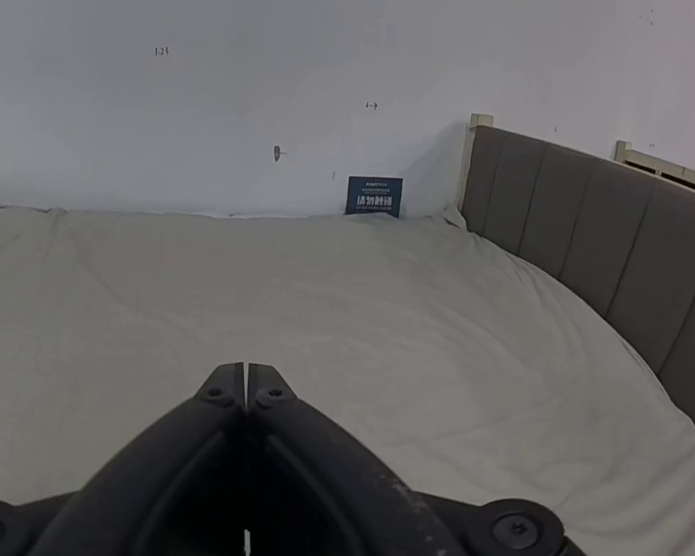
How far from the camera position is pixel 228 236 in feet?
3.00

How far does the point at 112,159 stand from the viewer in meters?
0.94

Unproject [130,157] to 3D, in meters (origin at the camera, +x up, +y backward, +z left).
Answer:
(0.335, -0.953, 0.618)

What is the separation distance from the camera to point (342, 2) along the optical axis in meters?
0.91

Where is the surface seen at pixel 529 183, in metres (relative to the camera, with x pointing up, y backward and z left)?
(0.204, -0.874, -0.448)

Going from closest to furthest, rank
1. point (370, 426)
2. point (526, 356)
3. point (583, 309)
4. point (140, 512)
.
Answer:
1. point (140, 512)
2. point (370, 426)
3. point (526, 356)
4. point (583, 309)

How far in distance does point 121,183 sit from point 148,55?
1.282 feet

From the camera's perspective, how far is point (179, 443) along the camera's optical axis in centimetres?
7.2

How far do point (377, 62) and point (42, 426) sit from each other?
3.750 ft

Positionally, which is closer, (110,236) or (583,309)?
(583,309)

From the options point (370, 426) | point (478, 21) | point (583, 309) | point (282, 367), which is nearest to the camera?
point (370, 426)

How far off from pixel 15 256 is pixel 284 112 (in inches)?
31.49

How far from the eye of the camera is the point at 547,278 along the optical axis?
800 millimetres

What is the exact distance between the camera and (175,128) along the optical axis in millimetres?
954

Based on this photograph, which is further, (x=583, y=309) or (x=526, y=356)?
(x=583, y=309)

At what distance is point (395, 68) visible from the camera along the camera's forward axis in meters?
1.04

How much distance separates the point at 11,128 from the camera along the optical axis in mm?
798

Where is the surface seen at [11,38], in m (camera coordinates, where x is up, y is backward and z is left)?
(0.672, -0.669, 0.957)

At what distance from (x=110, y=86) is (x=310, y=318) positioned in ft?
2.81

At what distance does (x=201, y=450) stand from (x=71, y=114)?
118.3 centimetres

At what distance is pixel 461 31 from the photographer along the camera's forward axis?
1031 millimetres

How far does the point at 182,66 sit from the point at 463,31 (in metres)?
0.87

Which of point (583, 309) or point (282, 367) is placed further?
point (583, 309)
